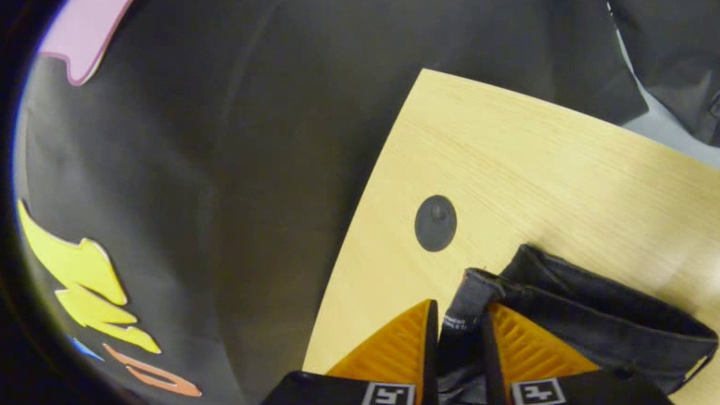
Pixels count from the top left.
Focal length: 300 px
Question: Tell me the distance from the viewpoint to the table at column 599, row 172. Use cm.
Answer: Roughly 13.7 centimeters.

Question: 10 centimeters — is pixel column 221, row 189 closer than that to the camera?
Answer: No.

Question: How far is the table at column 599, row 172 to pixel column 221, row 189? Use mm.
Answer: I get 351 millimeters.

